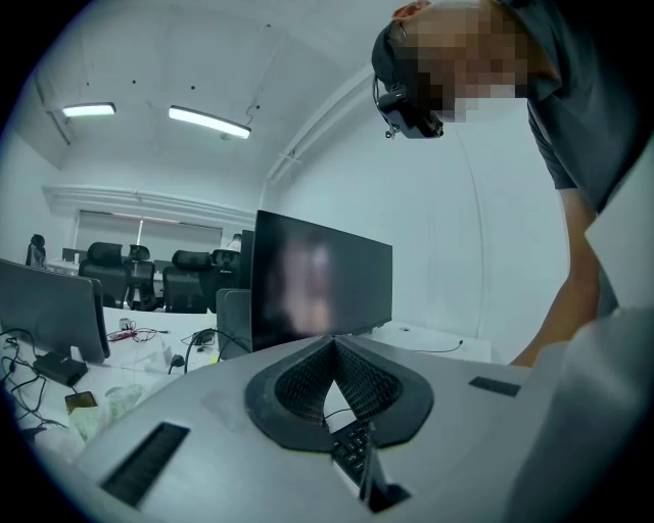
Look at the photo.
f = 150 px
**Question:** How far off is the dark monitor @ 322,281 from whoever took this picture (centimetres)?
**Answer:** Around 43.9 cm.

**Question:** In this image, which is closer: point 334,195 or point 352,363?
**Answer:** Point 352,363.

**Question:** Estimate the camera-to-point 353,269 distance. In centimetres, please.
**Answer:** Around 52.3 cm.

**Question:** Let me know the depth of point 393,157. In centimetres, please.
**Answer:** Around 114.1 cm.

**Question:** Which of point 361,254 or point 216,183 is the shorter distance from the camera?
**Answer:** Point 361,254.

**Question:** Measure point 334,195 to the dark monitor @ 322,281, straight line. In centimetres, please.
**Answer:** Around 154.2 cm.

